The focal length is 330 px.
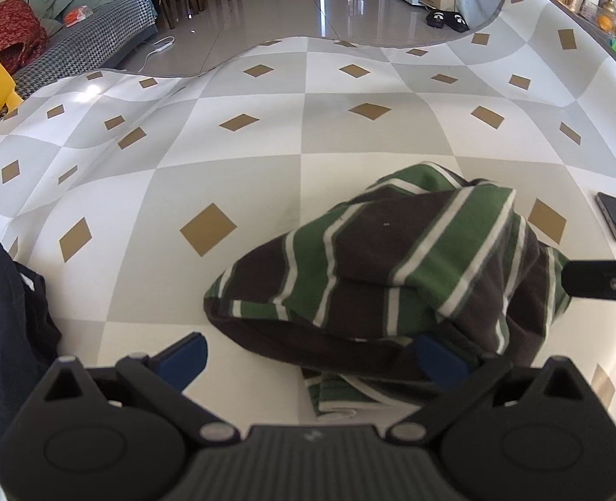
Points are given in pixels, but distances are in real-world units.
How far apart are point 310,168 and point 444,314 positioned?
22.3 cm

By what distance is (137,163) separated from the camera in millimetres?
363

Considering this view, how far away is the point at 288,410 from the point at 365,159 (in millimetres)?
255

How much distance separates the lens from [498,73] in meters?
0.520

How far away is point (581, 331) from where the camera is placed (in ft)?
0.671

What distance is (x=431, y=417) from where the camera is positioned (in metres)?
0.061

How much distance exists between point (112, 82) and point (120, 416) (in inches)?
34.62

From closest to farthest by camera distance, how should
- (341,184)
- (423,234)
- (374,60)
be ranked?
(423,234) → (341,184) → (374,60)

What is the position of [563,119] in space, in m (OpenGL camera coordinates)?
(0.440, 0.231, -0.397)

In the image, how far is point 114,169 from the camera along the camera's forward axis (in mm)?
361

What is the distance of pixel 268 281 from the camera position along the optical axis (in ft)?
0.681

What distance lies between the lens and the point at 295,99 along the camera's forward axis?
453mm

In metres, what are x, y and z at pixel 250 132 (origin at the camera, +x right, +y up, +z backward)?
(-0.071, 0.146, -0.378)

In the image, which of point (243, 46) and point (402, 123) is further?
point (243, 46)

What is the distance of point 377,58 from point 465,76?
0.627 ft

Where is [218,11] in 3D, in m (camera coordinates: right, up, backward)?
(-0.690, 1.837, -1.916)

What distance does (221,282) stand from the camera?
0.753 feet

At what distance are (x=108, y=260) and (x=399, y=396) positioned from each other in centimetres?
28.6

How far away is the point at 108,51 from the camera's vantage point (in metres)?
1.113

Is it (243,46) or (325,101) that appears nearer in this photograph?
(325,101)

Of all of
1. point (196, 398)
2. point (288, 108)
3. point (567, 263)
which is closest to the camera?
point (567, 263)

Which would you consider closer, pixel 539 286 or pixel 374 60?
pixel 539 286

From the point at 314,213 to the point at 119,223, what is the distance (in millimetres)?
208
